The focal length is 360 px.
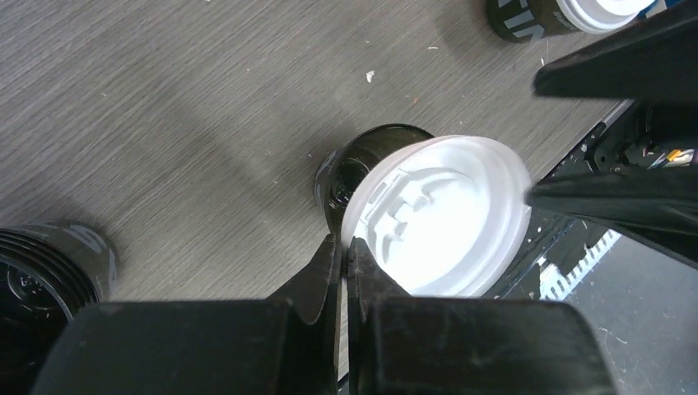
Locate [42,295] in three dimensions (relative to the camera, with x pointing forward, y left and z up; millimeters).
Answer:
(216, 188, -59)

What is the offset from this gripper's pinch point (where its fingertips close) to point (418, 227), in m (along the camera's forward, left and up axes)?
(0.006, -0.033, 0.006)

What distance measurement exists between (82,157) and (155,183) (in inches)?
1.84

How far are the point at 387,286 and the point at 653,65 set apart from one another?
113mm

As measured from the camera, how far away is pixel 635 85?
0.124 metres

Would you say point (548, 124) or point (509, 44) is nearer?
point (509, 44)

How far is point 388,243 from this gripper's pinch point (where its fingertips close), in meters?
0.020

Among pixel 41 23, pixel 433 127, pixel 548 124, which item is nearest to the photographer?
pixel 41 23

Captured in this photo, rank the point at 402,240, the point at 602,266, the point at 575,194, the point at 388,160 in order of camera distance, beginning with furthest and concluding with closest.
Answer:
the point at 602,266 > the point at 402,240 > the point at 388,160 > the point at 575,194

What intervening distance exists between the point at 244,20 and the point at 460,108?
7.71 inches

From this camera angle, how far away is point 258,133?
27.1 centimetres

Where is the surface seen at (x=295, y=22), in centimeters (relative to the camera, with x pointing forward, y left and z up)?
(27.0, 4.0, 13.5)

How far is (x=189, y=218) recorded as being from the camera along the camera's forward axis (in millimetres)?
263

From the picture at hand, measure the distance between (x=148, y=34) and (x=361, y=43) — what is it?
0.155 meters

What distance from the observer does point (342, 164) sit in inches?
8.46

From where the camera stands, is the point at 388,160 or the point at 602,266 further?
the point at 602,266

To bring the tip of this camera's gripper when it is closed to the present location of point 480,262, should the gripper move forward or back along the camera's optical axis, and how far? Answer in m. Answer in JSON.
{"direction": "forward", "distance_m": 0.022}

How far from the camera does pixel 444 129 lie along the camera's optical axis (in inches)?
12.69

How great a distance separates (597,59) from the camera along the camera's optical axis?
11.6 centimetres

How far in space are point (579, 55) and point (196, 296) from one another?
277 mm

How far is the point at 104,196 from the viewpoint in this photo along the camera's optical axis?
0.243m

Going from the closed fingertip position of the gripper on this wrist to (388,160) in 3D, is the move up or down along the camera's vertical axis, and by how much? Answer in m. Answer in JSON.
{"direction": "up", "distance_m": 0.032}

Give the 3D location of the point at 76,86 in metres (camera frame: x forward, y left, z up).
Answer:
(0.231, 0.178, 0.074)

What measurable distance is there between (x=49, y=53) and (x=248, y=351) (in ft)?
0.938

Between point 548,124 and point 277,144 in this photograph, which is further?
point 548,124

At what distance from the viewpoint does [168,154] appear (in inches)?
9.96

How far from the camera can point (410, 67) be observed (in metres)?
0.304
